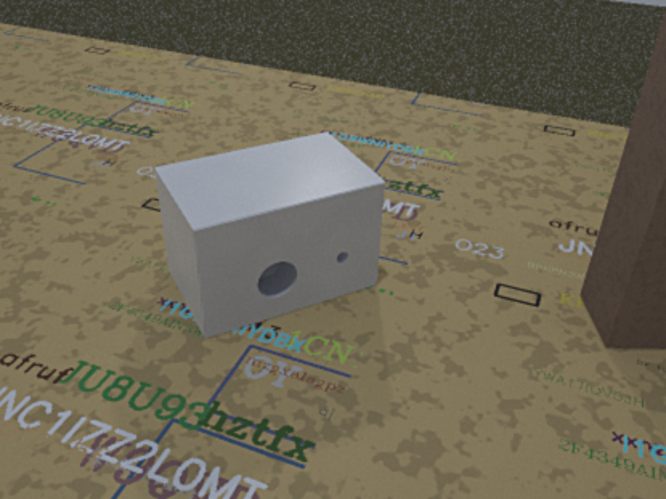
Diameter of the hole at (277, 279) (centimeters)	1.6
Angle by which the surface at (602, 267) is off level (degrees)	90
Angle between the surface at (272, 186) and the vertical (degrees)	90
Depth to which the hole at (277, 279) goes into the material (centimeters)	1.3
